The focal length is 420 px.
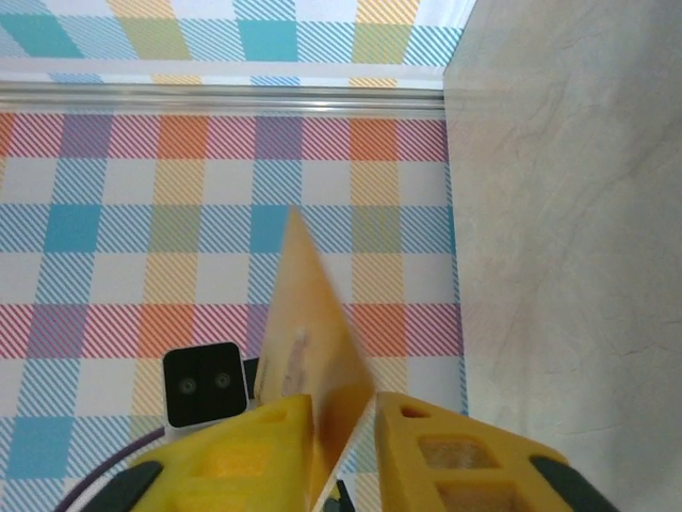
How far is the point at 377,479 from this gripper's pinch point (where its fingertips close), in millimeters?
633

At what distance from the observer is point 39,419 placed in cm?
64.7

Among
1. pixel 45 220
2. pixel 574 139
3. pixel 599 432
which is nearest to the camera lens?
pixel 599 432

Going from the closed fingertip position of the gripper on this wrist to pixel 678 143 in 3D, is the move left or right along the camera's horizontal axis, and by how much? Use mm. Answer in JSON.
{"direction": "right", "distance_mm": 208}

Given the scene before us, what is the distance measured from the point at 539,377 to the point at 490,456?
40.0 centimetres

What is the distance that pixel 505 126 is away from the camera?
49.2cm

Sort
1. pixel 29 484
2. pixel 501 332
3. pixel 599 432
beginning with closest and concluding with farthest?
pixel 599 432 → pixel 501 332 → pixel 29 484

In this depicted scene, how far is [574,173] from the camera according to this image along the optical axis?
1.168ft

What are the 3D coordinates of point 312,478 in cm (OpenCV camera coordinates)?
(-0.5, 5.1, 9.7)

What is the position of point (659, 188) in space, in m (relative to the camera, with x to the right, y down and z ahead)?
(0.209, -0.045, 0.268)

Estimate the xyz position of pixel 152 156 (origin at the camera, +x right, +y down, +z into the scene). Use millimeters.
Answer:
(-334, -185, 760)

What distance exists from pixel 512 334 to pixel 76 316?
665mm

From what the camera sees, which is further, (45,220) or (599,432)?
(45,220)

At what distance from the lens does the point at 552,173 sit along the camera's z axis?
0.392 meters

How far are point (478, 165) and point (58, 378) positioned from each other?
721 mm

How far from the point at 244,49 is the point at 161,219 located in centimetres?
31.9

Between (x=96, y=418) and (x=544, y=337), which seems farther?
(x=96, y=418)

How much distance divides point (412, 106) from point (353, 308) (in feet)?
1.304

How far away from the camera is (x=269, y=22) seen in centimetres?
62.9

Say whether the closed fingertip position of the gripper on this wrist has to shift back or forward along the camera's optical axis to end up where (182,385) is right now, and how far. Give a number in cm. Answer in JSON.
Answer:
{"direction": "forward", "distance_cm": 12.6}

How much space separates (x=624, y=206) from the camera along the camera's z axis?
29.8 centimetres

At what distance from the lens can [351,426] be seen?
0.080 meters

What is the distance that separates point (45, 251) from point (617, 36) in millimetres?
828

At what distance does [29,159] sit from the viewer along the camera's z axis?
75.0 centimetres

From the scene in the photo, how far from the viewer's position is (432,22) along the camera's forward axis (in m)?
0.624

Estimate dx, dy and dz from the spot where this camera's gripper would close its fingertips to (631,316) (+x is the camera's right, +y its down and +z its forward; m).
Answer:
(0.205, 0.006, 0.198)

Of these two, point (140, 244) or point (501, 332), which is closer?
point (501, 332)
